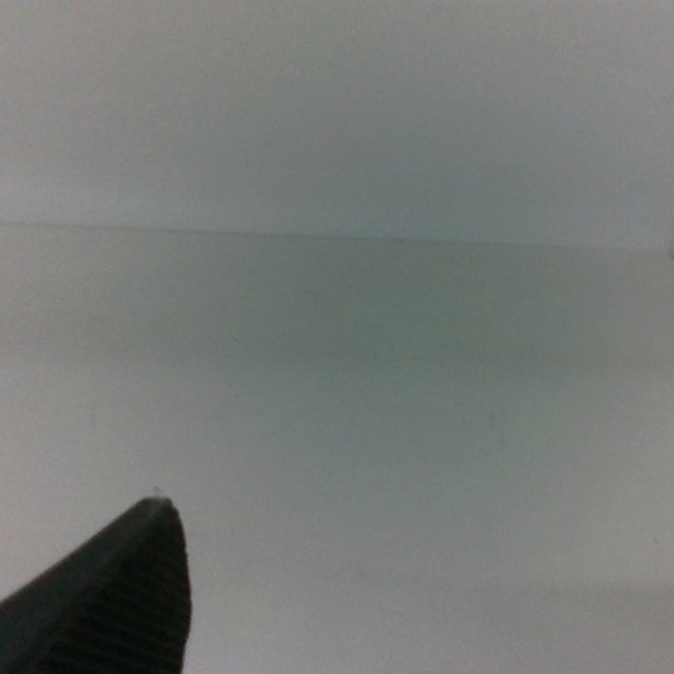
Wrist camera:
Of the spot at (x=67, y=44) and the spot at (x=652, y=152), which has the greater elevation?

The spot at (x=67, y=44).

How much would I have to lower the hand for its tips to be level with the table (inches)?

6.2 in.

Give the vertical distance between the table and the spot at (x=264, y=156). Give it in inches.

2.5 in.

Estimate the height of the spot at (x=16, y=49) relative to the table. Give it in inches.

5.1 in.

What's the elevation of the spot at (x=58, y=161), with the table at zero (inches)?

2.1 in.

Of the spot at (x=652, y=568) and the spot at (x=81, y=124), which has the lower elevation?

The spot at (x=652, y=568).

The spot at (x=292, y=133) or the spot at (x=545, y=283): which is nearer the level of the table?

The spot at (x=545, y=283).

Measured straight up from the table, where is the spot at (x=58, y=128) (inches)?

3.0 in.

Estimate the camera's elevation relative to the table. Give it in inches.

9.5 in.

